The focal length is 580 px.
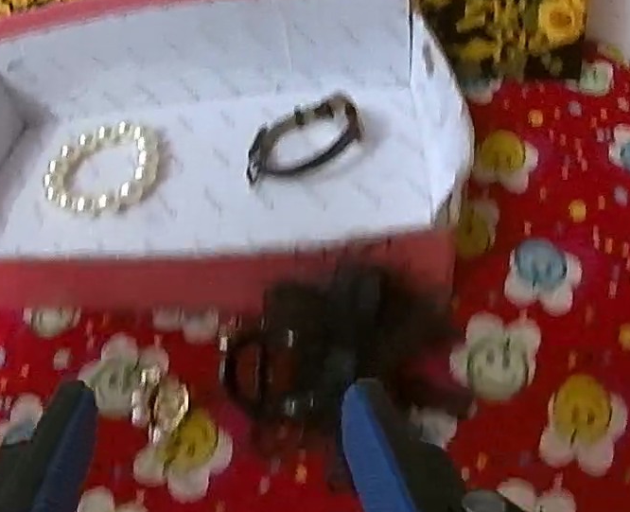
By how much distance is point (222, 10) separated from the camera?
0.313 meters

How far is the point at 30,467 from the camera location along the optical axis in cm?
7.9

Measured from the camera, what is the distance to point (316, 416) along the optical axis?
20.2 centimetres

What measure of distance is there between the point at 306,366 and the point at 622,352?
142mm

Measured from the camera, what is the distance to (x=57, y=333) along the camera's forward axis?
0.262 metres

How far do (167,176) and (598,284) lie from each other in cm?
23.7

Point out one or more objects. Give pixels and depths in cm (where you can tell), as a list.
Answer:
- box (178,275): 23.2 cm
- watch (307,150)
- pearl bracelet (104,181)

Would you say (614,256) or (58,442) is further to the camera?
(614,256)

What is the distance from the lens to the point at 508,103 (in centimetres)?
33.8

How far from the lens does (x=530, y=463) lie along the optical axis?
20.6 cm

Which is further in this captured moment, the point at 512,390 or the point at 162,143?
the point at 162,143

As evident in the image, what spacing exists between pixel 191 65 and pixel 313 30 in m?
0.083

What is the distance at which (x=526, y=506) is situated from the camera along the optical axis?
19.5 cm

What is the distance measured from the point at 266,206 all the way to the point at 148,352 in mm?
97

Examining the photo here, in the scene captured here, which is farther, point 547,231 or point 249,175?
point 249,175

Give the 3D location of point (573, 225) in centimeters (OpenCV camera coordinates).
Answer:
(13.3, -1.4, 27.5)

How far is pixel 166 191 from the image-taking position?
0.314 meters

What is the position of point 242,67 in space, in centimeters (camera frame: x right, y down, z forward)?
(-4.4, -11.9, 35.2)
